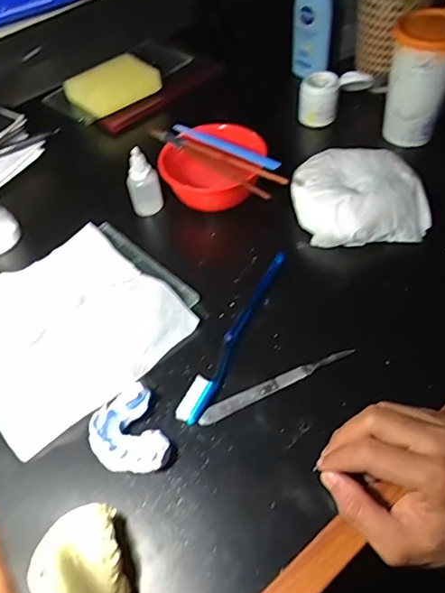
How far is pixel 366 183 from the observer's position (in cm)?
50.0

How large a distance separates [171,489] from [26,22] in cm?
43.7

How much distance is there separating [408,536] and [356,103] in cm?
50.2

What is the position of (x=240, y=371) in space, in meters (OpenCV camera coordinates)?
(0.015, 0.062, 0.422)

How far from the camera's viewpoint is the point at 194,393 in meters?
0.405

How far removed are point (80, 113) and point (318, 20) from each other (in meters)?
0.327

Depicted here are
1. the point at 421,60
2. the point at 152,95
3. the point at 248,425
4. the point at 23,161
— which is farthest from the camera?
the point at 152,95

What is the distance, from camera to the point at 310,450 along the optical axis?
379 millimetres

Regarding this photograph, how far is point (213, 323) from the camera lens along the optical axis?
0.459 meters

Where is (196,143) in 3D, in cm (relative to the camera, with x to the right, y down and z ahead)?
(-2.8, -16.4, 54.0)

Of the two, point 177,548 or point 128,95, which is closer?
point 177,548

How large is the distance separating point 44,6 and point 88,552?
1.503 feet

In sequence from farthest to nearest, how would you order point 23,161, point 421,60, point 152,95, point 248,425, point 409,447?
point 152,95 > point 23,161 > point 421,60 > point 248,425 > point 409,447

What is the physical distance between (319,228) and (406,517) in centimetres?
27.0

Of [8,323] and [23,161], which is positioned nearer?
[8,323]

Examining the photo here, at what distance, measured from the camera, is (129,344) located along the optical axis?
443 millimetres

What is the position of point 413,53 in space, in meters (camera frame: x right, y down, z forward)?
(0.187, -0.237, 0.499)

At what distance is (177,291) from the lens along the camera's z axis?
1.557ft

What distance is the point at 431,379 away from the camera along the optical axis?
81.8 cm

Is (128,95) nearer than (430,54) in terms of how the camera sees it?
No

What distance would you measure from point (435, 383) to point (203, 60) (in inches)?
24.15

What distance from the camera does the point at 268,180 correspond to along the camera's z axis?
1.633 ft

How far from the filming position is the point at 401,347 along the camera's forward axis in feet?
2.659
